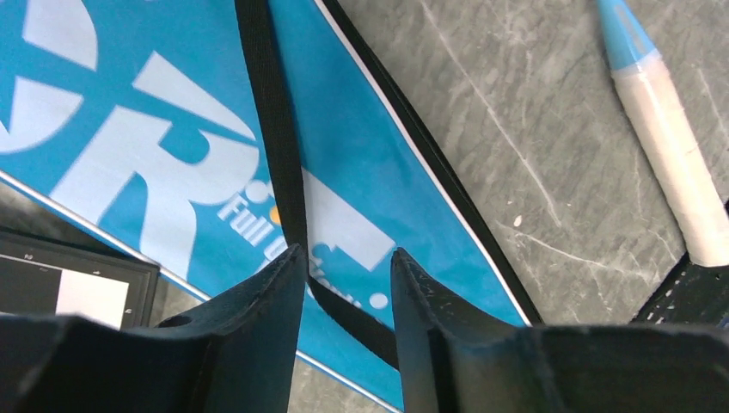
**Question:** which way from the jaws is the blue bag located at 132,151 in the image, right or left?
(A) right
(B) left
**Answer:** B

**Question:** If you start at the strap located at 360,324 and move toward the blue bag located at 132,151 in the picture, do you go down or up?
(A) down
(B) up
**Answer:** B

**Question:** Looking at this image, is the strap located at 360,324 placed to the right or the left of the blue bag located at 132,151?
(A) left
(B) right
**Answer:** B

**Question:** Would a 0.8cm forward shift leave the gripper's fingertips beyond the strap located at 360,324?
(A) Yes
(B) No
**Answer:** B

